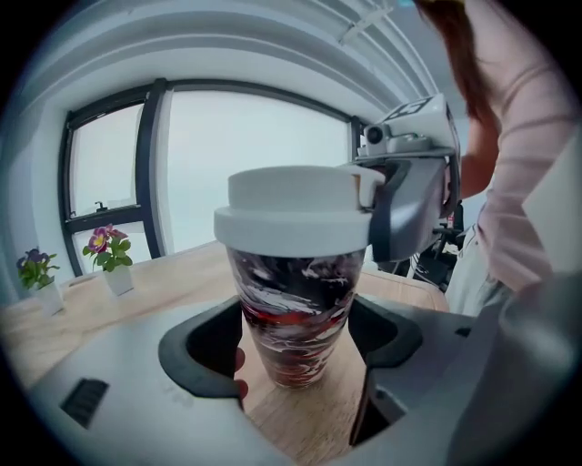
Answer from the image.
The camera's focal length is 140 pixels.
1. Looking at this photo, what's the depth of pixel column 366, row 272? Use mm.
333mm.
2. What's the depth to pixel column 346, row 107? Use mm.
963mm.
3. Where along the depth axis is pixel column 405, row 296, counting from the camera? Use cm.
22.9cm.
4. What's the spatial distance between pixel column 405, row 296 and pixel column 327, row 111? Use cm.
143.9cm.
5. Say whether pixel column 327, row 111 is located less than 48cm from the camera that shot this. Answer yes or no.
No.
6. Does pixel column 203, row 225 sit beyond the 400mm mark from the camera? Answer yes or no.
Yes.
